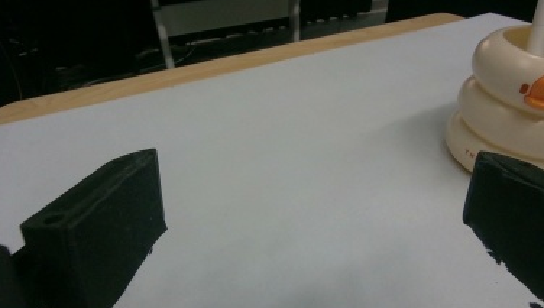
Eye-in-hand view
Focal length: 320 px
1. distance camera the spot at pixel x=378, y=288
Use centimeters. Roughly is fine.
Around 18 cm.
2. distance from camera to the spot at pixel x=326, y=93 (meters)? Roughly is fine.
Around 0.36 m.
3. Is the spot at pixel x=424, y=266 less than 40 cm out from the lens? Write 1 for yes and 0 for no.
1
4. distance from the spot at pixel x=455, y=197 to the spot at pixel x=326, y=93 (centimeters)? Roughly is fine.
Around 18 cm.
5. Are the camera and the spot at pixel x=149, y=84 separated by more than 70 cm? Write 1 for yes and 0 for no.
0
